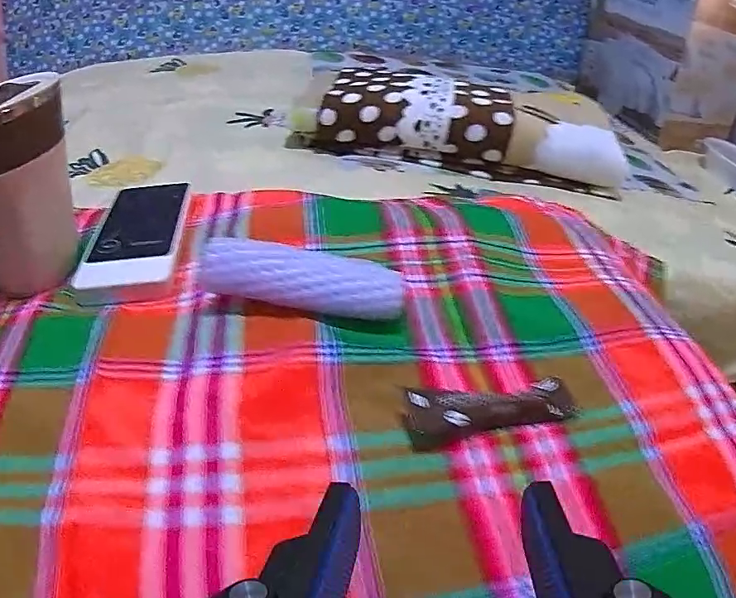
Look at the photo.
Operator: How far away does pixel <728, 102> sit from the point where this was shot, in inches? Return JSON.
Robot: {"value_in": 41.0}
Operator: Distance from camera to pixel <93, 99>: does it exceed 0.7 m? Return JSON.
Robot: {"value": true}
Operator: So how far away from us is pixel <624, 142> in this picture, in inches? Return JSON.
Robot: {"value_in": 41.3}
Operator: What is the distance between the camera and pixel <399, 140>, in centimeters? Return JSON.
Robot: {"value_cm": 70.0}
